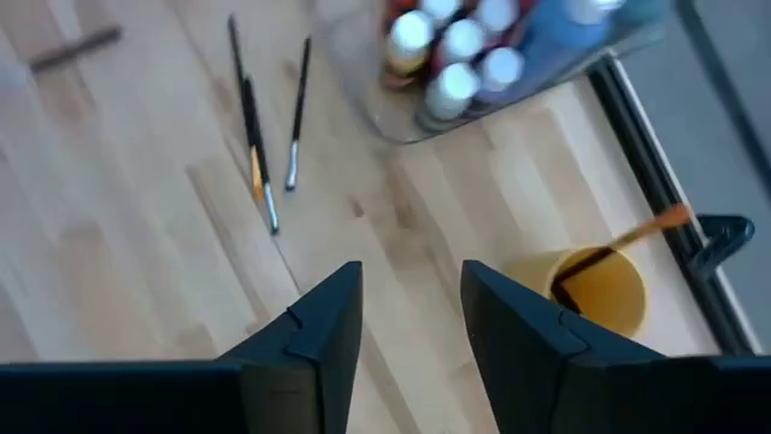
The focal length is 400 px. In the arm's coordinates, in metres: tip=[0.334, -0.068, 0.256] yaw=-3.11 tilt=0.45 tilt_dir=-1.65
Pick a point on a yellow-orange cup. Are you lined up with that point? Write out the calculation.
Yellow-orange cup: at (602, 289)
Going straight down, the gripper lands at: (380, 256)
Offset right in the picture ≈ 0.185 m
Offset up in the picture ≈ -0.026 m
Picture right, in the arm's axes = (cos(yaw), sin(yaw)) = (cos(-3.11), sin(-3.11)) = (-1.000, -0.032)
Picture up, in the arm's axes = (-sin(yaw), cos(yaw)) = (0.032, -1.000)
Move = offset right × picture right + offset up × picture up = 0.185 × (-1.000, -0.032) + (-0.026) × (0.032, -1.000) = (-0.186, 0.020) m
Target = tip + move = (0.334, -0.068) + (-0.186, 0.020) = (0.148, -0.048) m
Length of the move = √((-0.186)² + 0.020²) = 0.187 m
Lined up (within 0.02 m)? 0.187 ≥ 0.02, so no
